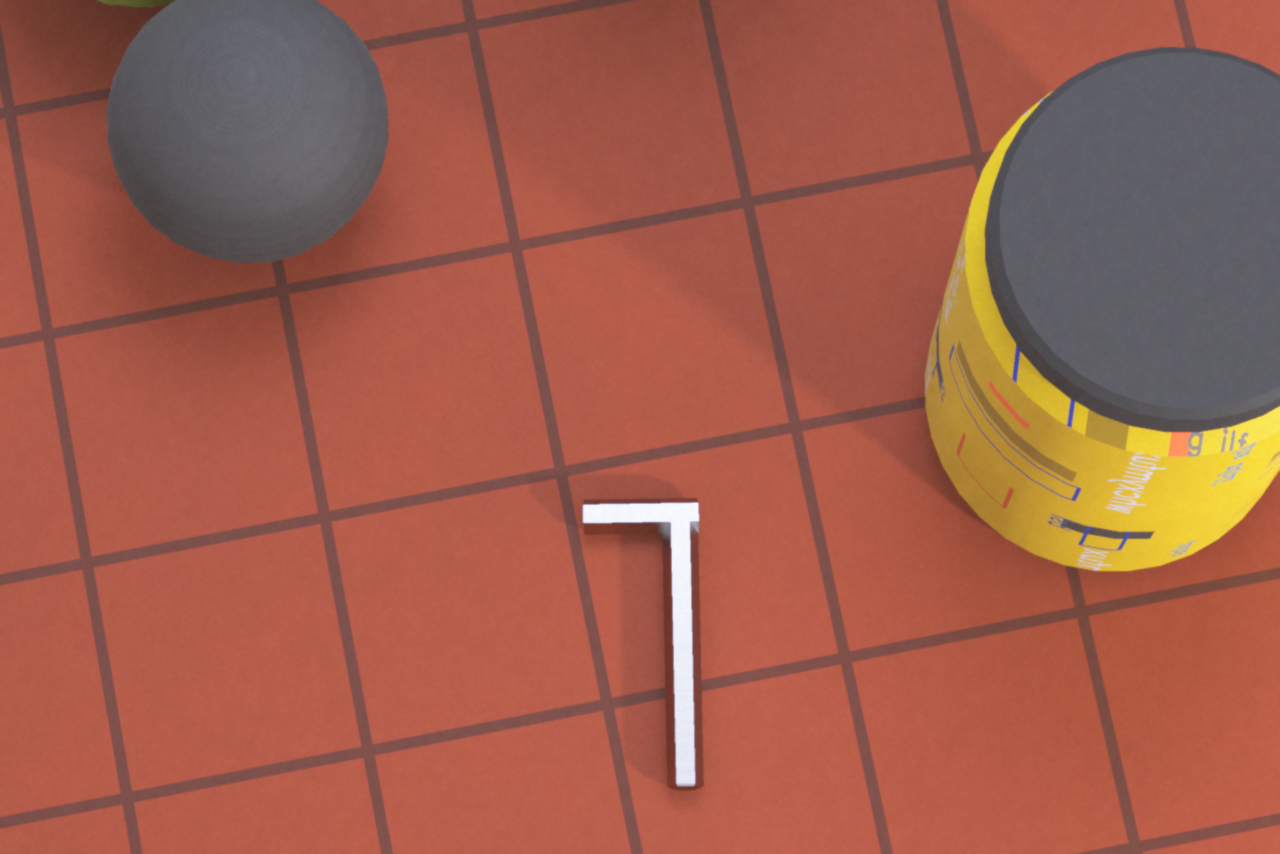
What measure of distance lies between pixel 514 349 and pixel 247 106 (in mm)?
98

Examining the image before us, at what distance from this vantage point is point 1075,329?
2.822ft

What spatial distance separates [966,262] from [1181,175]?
5.0 cm

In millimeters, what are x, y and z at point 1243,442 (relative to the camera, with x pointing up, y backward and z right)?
(-3, -875, 127)

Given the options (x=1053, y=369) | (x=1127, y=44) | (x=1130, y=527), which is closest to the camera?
(x=1053, y=369)

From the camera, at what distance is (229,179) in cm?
95.5

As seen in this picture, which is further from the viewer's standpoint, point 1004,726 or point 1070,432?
point 1004,726

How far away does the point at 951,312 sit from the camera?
0.92 m

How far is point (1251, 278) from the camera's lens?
863 millimetres

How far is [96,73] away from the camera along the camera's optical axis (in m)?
1.02

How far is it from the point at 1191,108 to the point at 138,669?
290mm

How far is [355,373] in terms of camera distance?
1005 millimetres

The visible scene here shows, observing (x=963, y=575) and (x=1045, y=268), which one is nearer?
(x=1045, y=268)

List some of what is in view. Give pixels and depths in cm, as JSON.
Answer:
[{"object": "jar", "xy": [1119, 314], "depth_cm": 86.1}]

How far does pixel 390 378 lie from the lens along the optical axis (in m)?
1.00

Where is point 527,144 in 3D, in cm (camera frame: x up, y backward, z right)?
(6.9, -101.9, -2.8)

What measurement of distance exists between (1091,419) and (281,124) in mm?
206

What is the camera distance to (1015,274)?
2.831 feet
